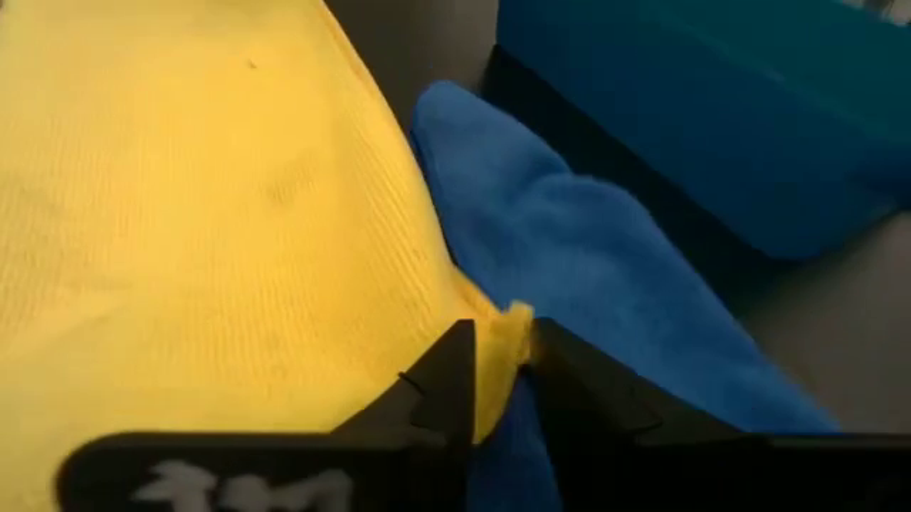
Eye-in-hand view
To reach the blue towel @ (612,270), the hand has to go right.
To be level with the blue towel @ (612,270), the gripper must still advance 1.8 in.
